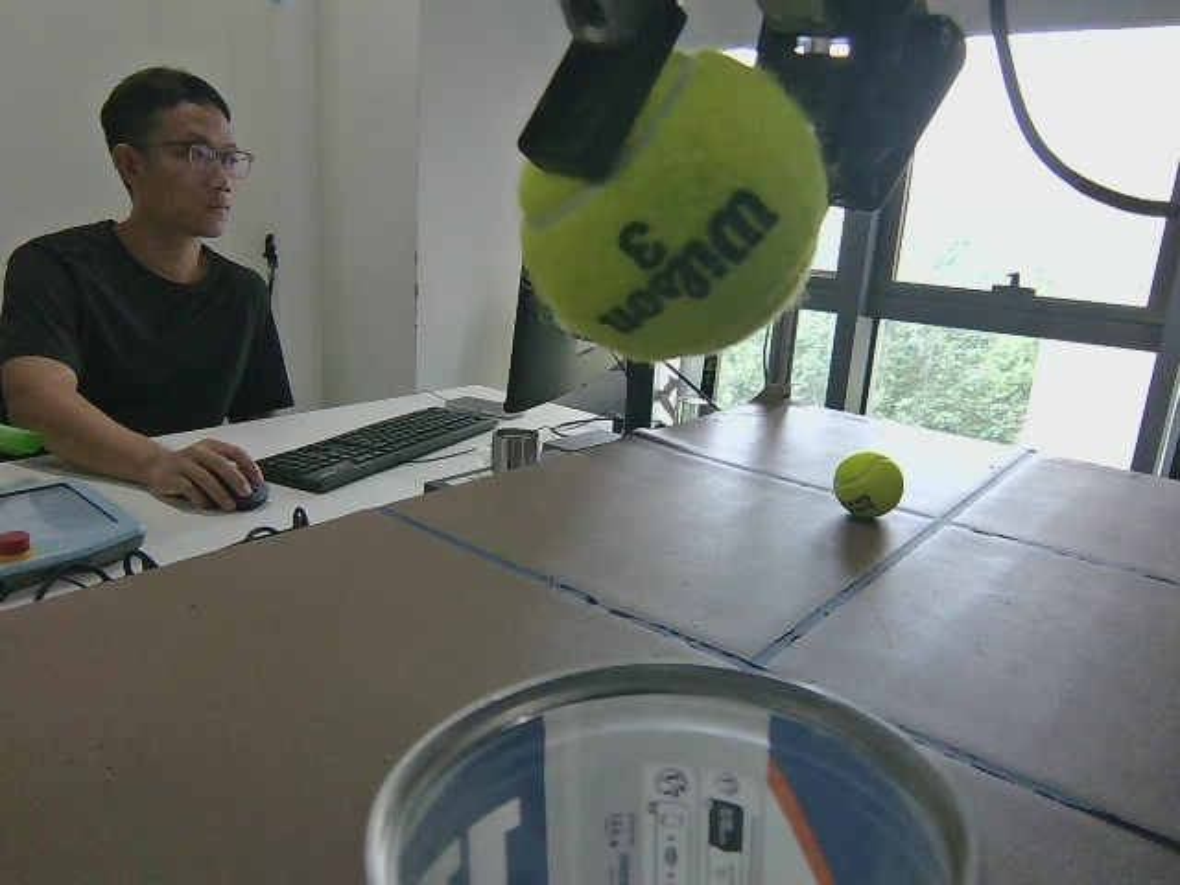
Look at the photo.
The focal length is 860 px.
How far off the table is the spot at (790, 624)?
0.0 centimetres
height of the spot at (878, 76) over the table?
33.5 centimetres
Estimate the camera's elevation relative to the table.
28.5 centimetres
